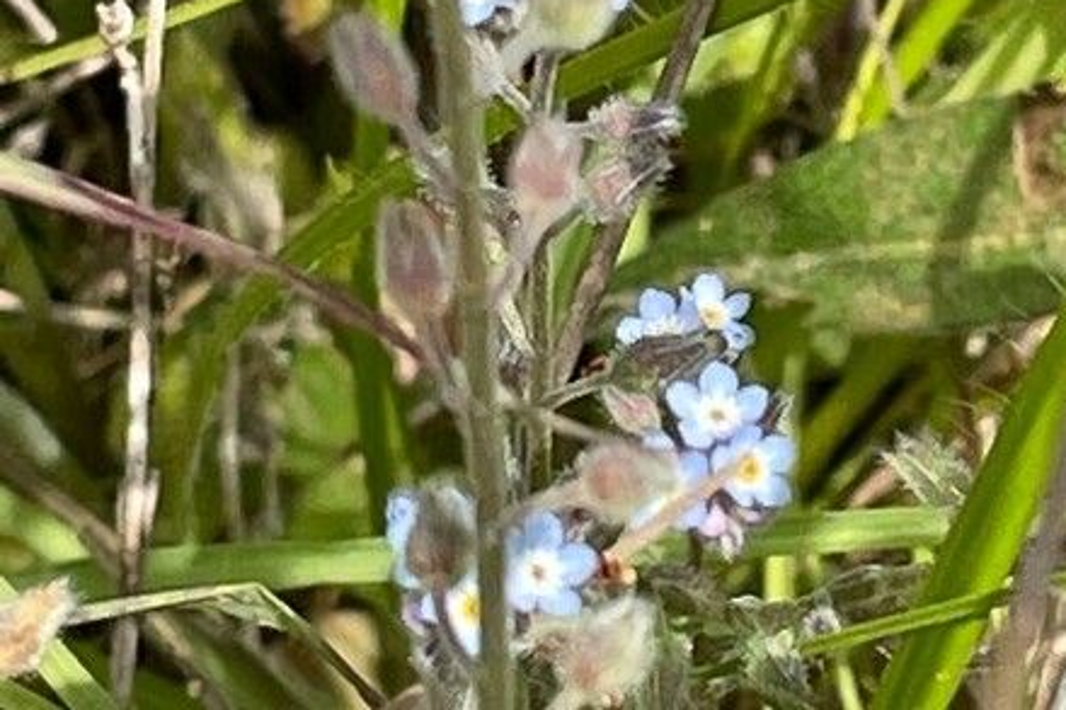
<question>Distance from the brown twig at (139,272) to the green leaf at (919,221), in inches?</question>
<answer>Approximately 1.6 inches.</answer>
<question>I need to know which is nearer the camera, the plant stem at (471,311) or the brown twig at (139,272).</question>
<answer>The plant stem.</answer>
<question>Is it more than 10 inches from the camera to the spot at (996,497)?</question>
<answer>No.</answer>
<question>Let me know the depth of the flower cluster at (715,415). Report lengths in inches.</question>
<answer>Approximately 6.6 inches.</answer>
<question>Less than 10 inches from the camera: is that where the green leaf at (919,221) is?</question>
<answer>Yes.</answer>
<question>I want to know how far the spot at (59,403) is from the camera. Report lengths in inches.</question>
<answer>Approximately 8.6 inches.</answer>
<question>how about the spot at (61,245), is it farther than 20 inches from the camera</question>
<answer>No.</answer>
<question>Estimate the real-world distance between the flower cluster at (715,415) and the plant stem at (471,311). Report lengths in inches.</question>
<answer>Approximately 1.6 inches.</answer>
